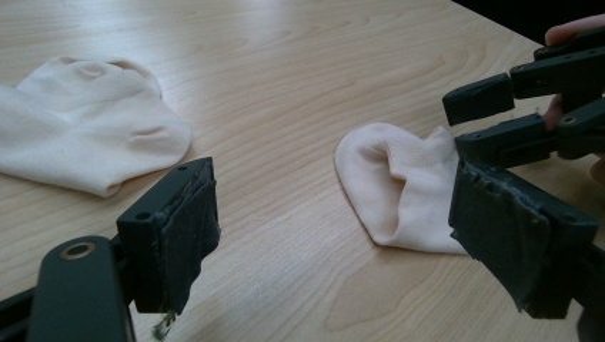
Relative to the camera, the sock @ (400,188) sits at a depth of 18cm.
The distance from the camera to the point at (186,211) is 8cm.
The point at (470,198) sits 8cm from the camera.
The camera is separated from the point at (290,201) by 16cm.
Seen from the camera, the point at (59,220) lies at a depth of 13cm.
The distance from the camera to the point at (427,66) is 31cm.
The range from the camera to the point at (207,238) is 9cm.
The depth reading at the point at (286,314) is 12cm.
